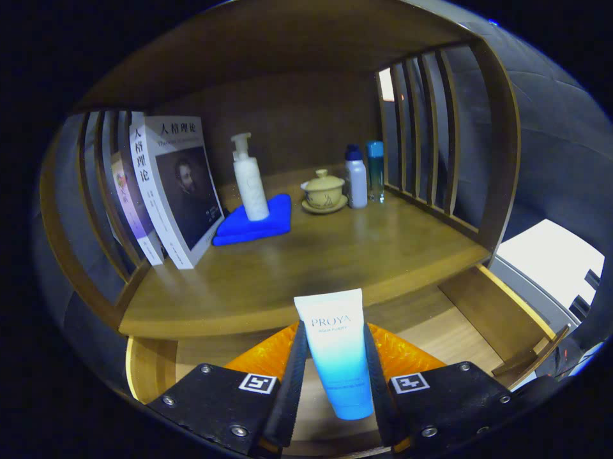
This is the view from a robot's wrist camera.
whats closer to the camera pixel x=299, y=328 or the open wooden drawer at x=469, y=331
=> pixel x=299, y=328
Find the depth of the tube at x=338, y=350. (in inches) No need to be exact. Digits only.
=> 5
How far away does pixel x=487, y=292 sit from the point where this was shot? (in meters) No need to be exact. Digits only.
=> 0.18
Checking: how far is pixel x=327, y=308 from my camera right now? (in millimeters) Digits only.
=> 124
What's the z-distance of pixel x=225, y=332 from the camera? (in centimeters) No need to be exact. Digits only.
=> 17
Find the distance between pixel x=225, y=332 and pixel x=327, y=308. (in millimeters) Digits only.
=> 121
